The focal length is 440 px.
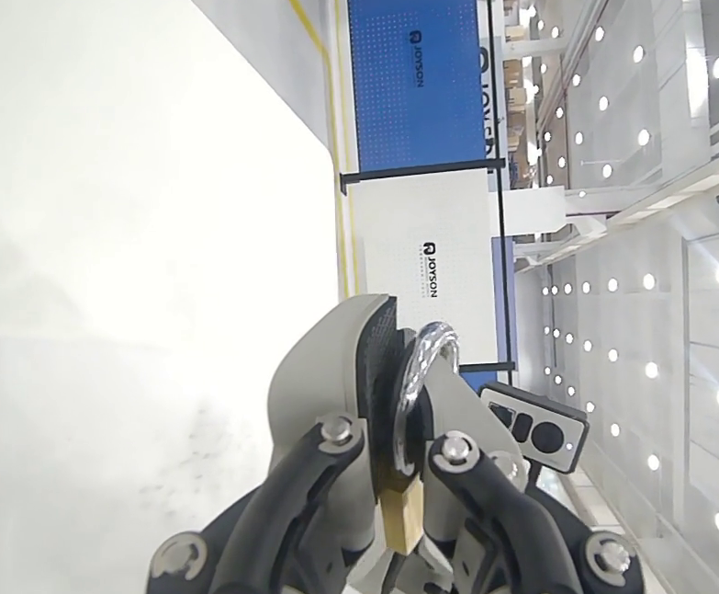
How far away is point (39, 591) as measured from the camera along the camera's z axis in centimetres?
19.3

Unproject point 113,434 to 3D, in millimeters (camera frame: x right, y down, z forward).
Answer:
(-137, 76, 247)

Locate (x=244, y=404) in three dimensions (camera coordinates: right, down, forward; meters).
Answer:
(-0.100, 0.094, 0.388)

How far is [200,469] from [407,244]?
321.0 centimetres

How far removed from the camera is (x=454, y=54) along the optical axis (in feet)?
10.782

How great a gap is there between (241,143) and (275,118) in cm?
9.7

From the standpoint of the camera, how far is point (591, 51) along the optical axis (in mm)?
6280

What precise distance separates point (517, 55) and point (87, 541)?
7846 mm

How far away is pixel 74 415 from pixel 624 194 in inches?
277.44

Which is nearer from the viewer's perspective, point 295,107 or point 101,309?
point 101,309

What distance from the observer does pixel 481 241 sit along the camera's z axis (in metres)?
3.289

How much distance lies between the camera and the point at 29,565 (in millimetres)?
191

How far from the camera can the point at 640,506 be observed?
19.583 ft

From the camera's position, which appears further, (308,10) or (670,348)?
(670,348)

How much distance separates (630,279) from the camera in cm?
632.8

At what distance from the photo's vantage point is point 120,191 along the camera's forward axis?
27.0cm

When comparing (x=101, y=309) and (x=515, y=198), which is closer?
(x=101, y=309)

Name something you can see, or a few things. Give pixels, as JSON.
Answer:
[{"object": "silver shackle", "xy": [432, 353]}]
